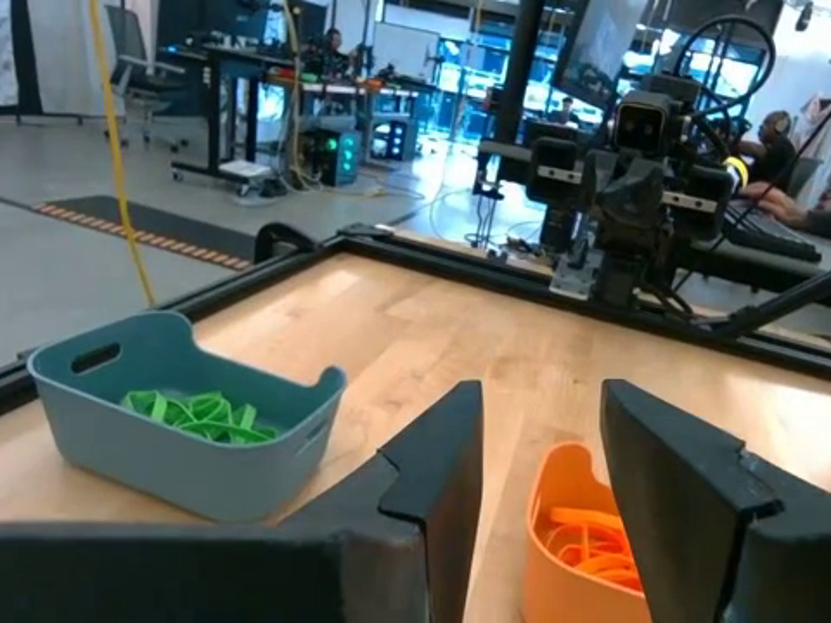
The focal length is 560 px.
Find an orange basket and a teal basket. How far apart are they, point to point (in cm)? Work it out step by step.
Orange basket: pixel (566, 596), depth ≈ 24.2 cm
Teal basket: pixel (229, 481), depth ≈ 27.1 cm
Difference in the image plane ≈ 16.5 cm
Depth difference = 27.1 − 24.2 = 2.9 cm
Total distance = √(difference in the image plane² + depth difference²) = √(16.5² + 2.9²) = 16.8 cm
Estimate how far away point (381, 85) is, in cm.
426.7
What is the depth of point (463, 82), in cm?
409.1
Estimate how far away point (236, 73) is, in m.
3.838
